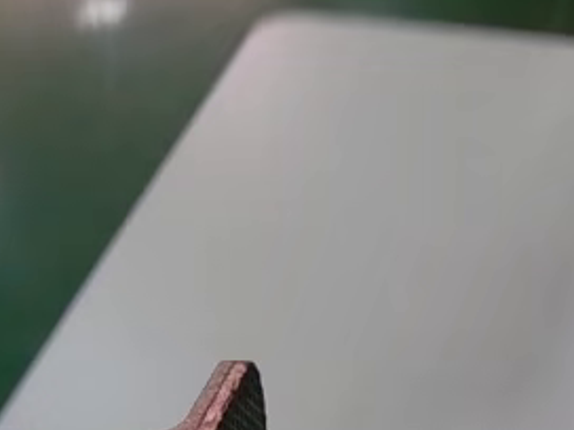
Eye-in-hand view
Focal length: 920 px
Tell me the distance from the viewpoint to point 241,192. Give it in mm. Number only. 806
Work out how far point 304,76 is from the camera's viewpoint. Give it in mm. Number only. 934
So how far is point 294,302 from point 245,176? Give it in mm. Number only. 154
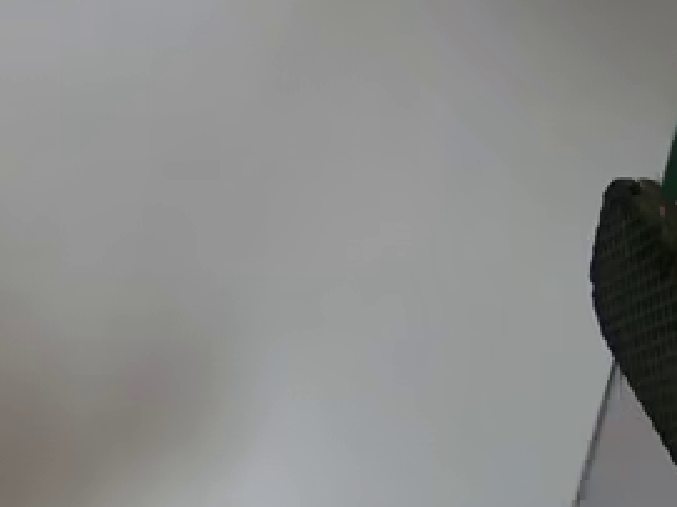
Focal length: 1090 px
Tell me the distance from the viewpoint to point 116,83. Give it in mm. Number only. 466
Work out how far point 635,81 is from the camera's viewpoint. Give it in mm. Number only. 558
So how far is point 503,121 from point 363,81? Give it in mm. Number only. 71
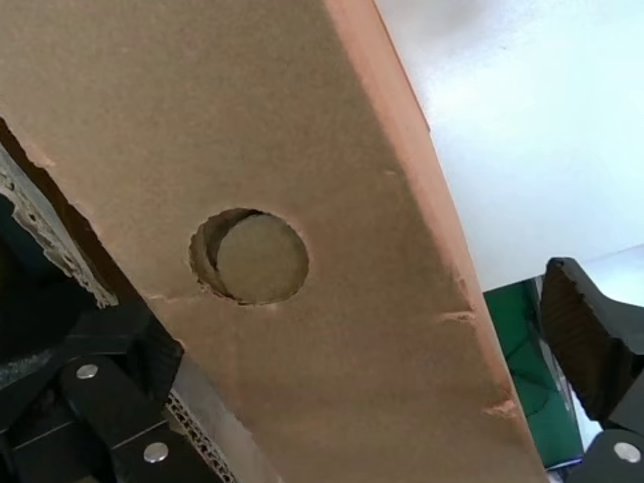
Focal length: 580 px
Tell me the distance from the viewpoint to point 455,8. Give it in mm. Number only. 320
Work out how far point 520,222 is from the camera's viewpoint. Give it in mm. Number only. 401
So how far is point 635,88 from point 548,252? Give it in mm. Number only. 124
